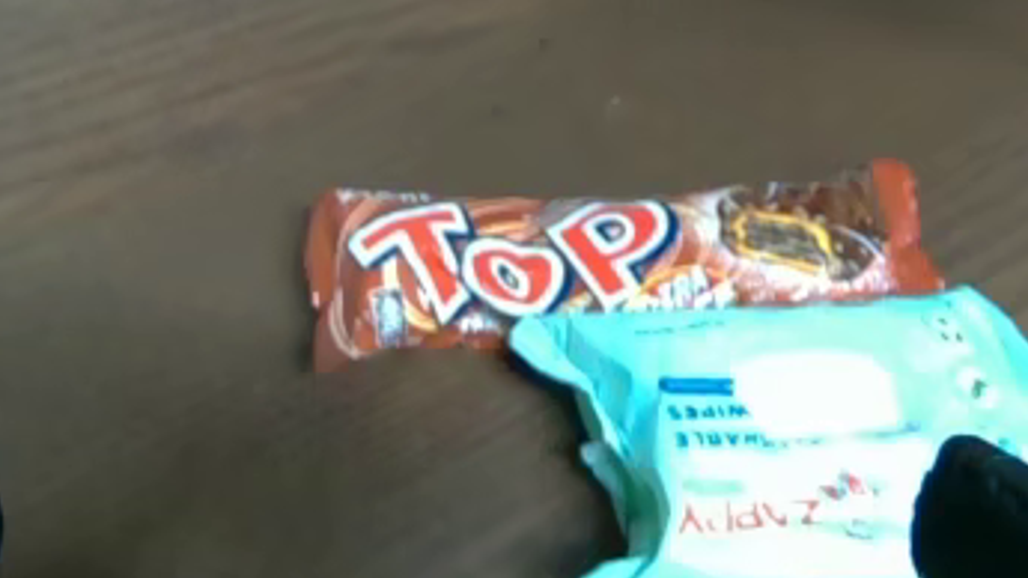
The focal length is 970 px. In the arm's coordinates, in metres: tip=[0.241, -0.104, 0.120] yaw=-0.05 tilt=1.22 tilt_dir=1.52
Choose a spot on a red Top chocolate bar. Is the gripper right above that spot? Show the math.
Red Top chocolate bar: at (427, 266)
Going straight down, the gripper lands: below the picture
Error right in the picture ≈ -0.005 m
Error up in the picture ≈ 0.114 m
Picture right, in the arm's axes = (cos(yaw), sin(yaw)) = (cos(-0.05), sin(-0.05)) = (0.999, -0.050)
Picture up, in the arm's axes = (-sin(yaw), cos(yaw)) = (0.050, 0.999)
Move = error right · picture right + error up · picture up = -0.005 · (0.999, -0.050) + 0.114 · (0.050, 0.999) = (0.001, 0.114) m
Target = tip + move = (0.241, -0.104) + (0.001, 0.114) = (0.242, 0.010) m
Length of the move = √(0.001² + 0.114²) = 0.114 m
Lined up (within 0.02 m)? 0.114 ≥ 0.02, so no
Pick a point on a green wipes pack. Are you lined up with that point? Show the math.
Green wipes pack: at (773, 415)
Going straight down, the gripper lands: below the picture
Error right in the picture ≈ 0.072 m
Error up in the picture ≈ 0.062 m
Picture right, in the arm's axes = (cos(yaw), sin(yaw)) = (cos(-0.05), sin(-0.05)) = (0.999, -0.050)
Picture up, in the arm's axes = (-sin(yaw), cos(yaw)) = (0.050, 0.999)
Move = error right · picture right + error up · picture up = 0.072 · (0.999, -0.050) + 0.062 · (0.050, 0.999) = (0.075, 0.058) m
Target = tip + move = (0.241, -0.104) + (0.075, 0.058) = (0.316, -0.046) m
Length of the move = √(0.075² + 0.058²) = 0.095 m
Lined up (within 0.02 m)? 0.095 ≥ 0.02, so no
